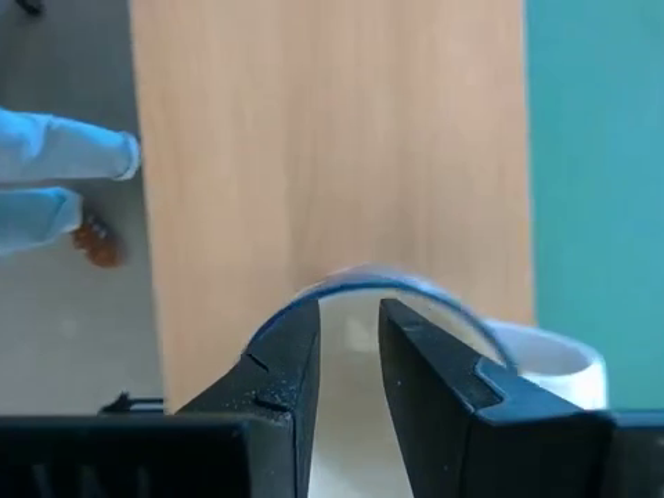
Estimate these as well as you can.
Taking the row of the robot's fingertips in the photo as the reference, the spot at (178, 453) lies below it.
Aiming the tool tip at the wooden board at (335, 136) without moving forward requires 0.1 centimetres to the left and 2.9 centimetres up.
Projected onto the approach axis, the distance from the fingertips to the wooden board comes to 13.6 centimetres.
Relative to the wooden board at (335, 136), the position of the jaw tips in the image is lower.
